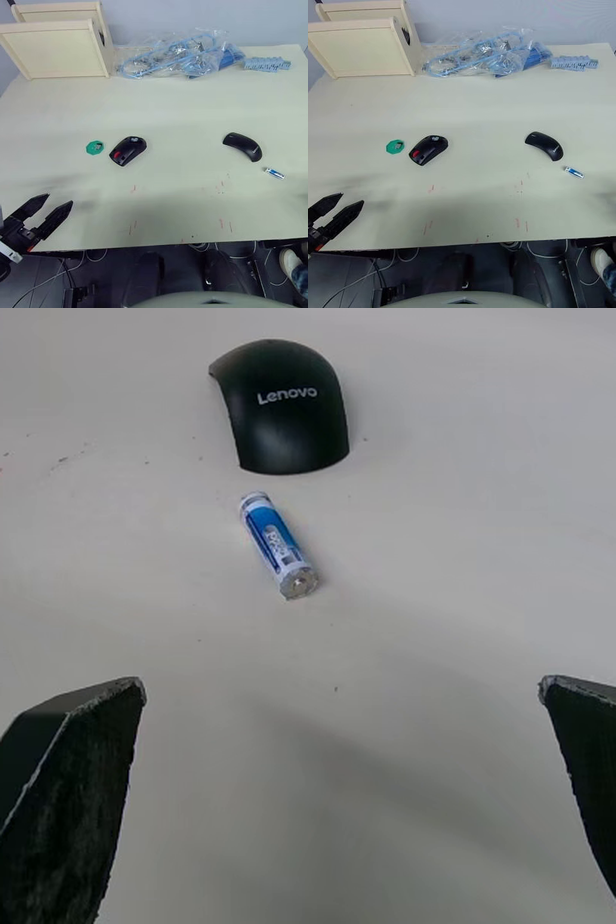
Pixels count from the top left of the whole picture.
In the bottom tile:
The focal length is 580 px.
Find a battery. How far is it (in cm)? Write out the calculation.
Position in the image: (277, 545)
Edge pixels: (261, 553), (294, 535)
Apparent span = √((294 − 261)² + (553 − 535)²) = 38 px
Physical span ≈ 1.4 cm
Distance = focal length × physical span ÷ apparent span = 580 × 1.4 ÷ 38 = 21.4 cm
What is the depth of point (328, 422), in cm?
25.1
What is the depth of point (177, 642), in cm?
19.4
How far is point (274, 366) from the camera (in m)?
0.261
